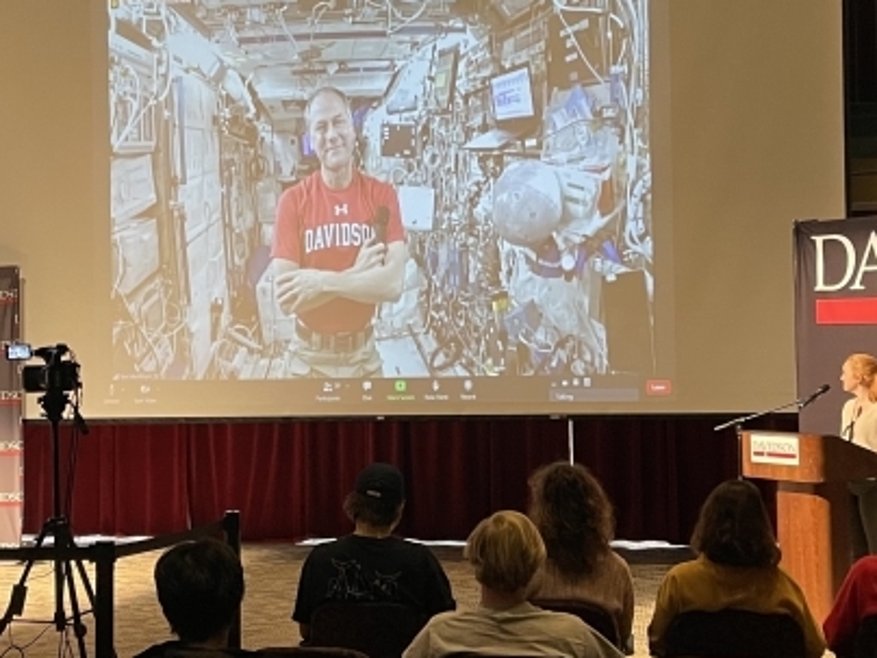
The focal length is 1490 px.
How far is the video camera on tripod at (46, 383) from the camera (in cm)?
495.7
